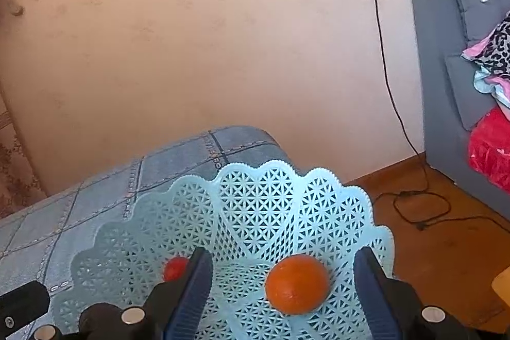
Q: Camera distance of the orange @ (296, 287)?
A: 17cm
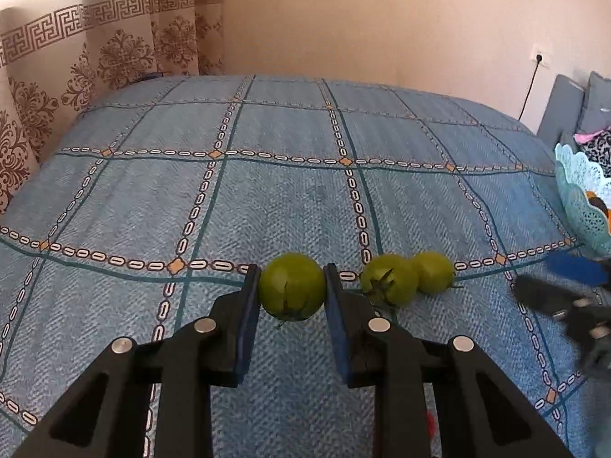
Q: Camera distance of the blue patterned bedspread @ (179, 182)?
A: 23cm
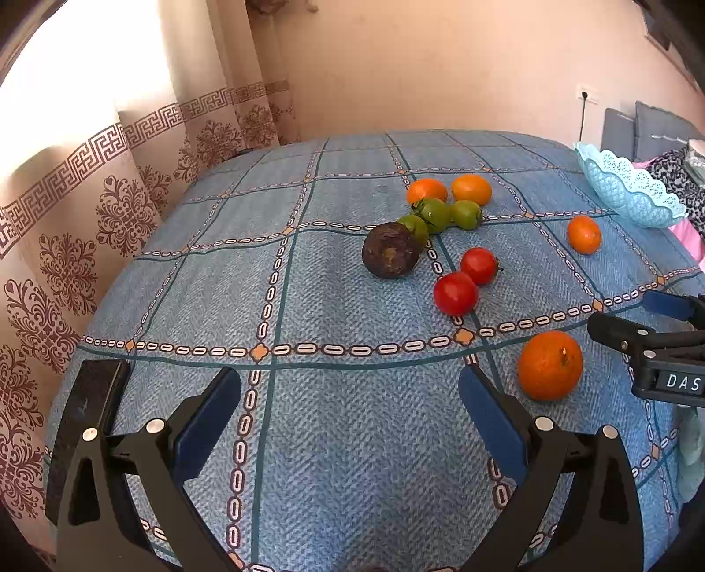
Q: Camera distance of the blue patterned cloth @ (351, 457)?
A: 11cm
